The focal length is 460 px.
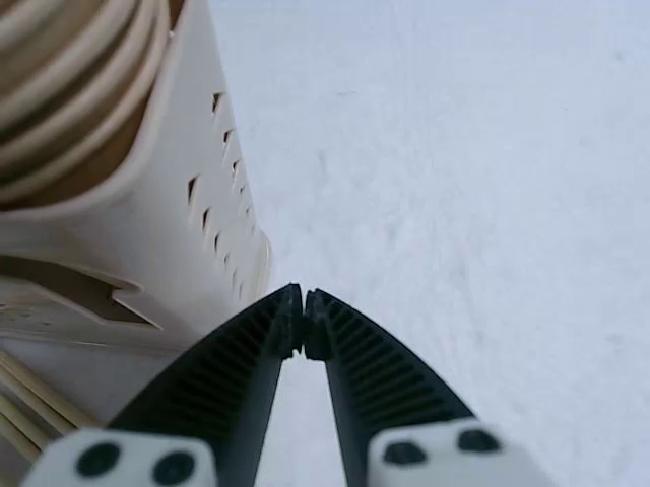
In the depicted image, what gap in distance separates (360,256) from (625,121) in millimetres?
198

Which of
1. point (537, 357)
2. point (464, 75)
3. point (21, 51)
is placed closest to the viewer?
point (21, 51)

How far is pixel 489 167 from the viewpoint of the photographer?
0.281m

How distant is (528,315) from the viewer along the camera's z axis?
0.238 m

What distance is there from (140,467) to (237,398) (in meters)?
0.024

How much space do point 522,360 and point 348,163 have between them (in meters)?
0.147

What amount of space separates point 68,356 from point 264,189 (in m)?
0.135

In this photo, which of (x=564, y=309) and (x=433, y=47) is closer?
(x=564, y=309)

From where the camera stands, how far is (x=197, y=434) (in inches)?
3.18

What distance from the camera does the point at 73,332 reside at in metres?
0.206

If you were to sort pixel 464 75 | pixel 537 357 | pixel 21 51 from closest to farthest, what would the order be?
pixel 21 51
pixel 537 357
pixel 464 75

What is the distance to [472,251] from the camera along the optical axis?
25.5 centimetres

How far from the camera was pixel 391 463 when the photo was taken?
74 millimetres

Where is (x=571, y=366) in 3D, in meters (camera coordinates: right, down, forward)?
(0.116, 0.060, 0.226)

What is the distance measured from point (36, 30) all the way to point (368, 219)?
0.210 m

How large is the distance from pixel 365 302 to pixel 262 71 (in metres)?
0.184

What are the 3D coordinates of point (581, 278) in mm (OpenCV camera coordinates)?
(133, 19, 247)

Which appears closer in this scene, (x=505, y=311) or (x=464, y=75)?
(x=505, y=311)

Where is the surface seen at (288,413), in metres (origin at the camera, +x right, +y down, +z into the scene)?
(-0.022, 0.080, 0.217)

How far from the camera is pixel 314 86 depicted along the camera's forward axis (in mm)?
314

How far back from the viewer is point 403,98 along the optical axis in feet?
1.009

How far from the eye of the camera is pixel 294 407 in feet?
0.717

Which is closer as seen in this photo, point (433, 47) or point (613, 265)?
point (613, 265)
